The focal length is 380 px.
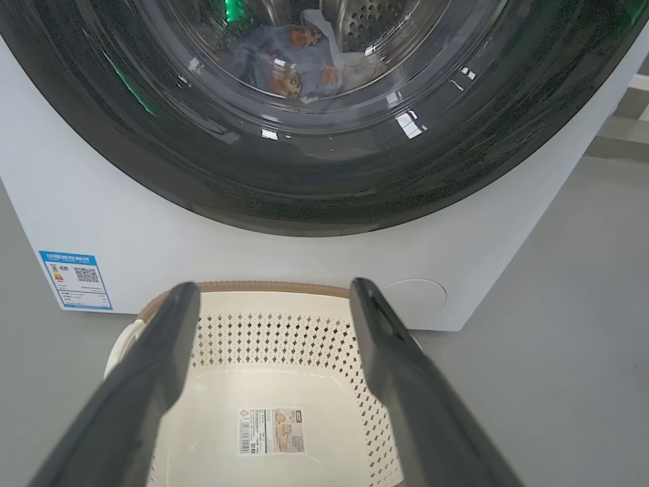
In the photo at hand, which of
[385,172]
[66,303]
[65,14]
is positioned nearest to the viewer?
[65,14]

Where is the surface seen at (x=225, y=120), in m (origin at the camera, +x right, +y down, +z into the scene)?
(-0.089, -0.109, 0.324)

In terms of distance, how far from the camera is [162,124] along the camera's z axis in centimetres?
29.8

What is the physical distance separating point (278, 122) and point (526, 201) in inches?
11.10

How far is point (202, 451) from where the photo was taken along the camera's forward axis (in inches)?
16.25

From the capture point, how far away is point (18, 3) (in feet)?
0.711

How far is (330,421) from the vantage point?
469 millimetres

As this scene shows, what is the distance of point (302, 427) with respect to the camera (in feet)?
1.500

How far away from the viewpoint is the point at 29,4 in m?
0.222

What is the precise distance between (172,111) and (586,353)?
69.1 cm

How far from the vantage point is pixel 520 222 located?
1.467 feet

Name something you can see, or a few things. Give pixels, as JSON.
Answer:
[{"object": "clothes", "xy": [287, 68]}]

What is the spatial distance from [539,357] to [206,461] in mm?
497

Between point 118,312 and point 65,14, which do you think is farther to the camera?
point 118,312

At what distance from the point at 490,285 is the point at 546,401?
18.6 centimetres

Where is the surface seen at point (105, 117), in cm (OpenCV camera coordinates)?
(-17.7, -10.2, 28.2)

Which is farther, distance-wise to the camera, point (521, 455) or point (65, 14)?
point (521, 455)

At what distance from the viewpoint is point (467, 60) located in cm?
31.9
